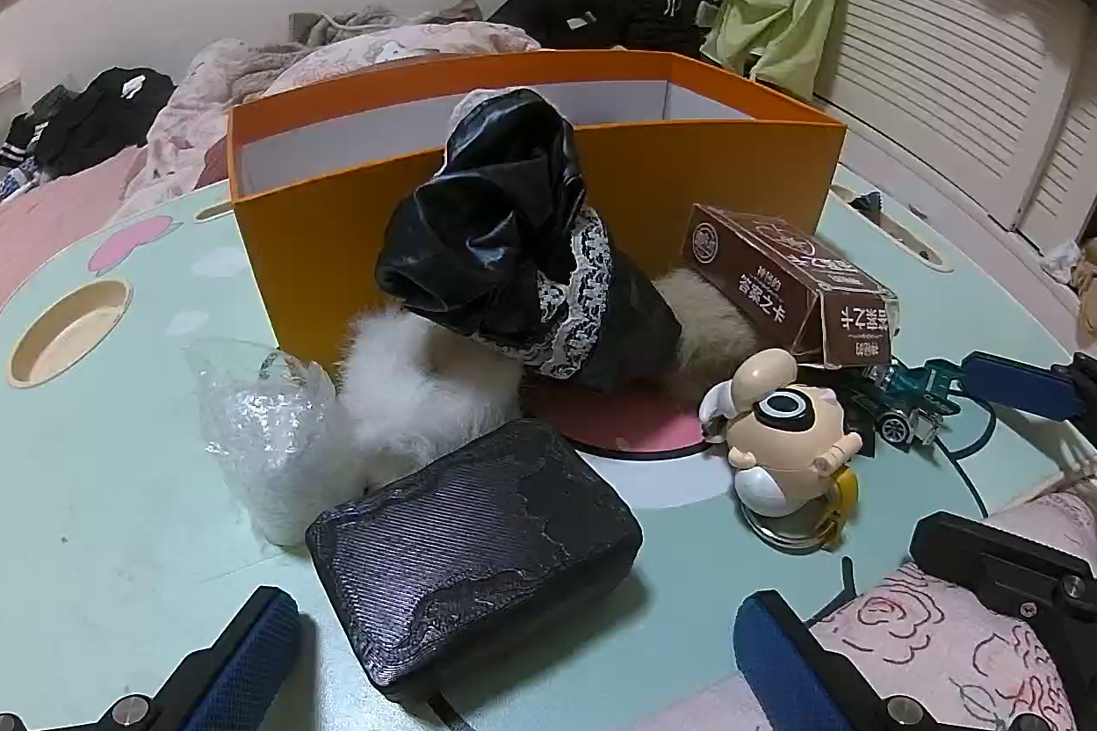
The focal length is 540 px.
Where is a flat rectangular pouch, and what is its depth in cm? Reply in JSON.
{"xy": [474, 550], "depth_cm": 9.9}
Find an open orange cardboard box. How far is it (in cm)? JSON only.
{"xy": [694, 172], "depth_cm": 16.0}
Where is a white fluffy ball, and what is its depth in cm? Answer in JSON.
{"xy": [413, 392], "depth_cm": 12.6}
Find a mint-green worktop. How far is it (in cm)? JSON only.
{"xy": [79, 524], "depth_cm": 12.8}
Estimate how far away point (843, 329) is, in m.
0.116
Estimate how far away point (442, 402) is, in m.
0.126
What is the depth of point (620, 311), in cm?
12.2
